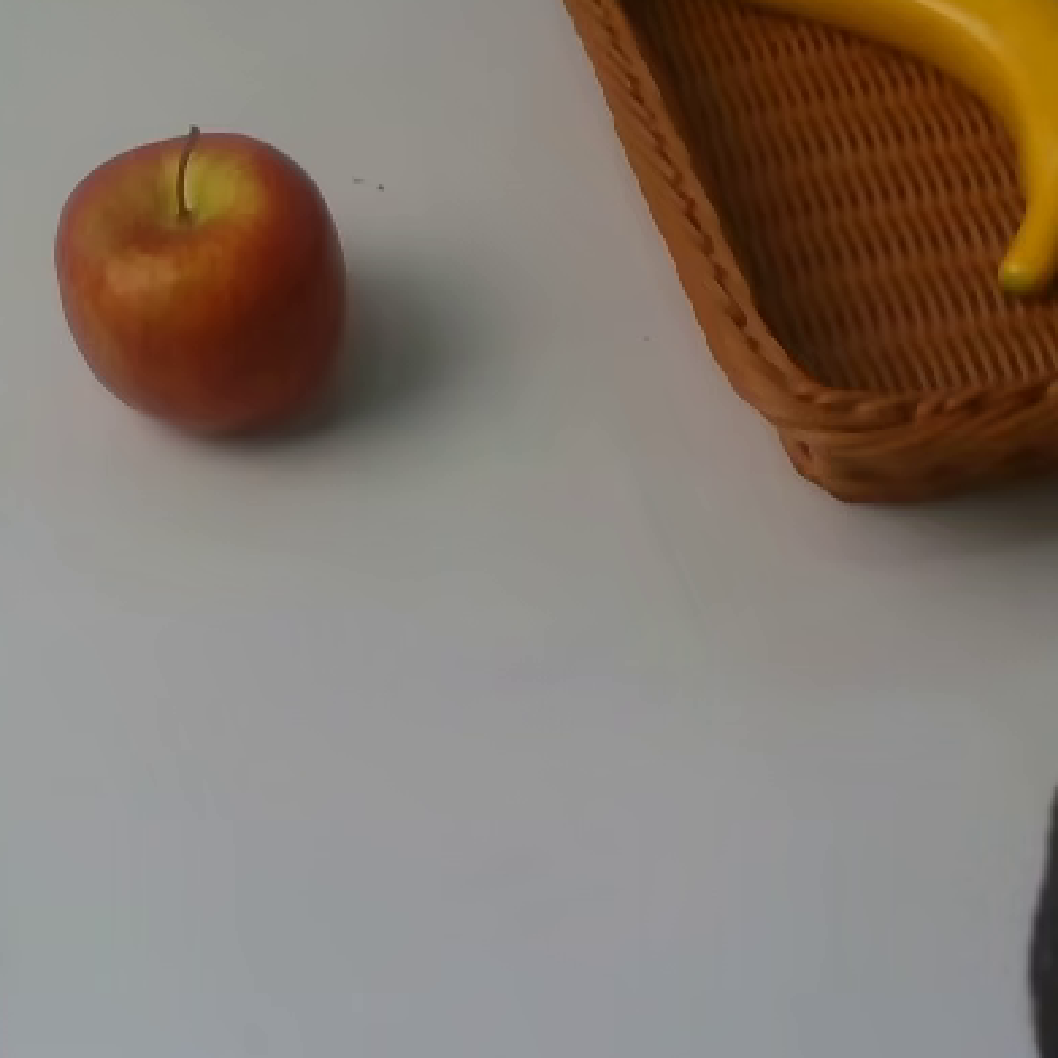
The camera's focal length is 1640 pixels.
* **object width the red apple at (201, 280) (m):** 0.07
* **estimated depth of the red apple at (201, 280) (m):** 0.41
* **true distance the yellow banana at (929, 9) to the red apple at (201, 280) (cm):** 25
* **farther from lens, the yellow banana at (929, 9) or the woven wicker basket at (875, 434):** yellow banana
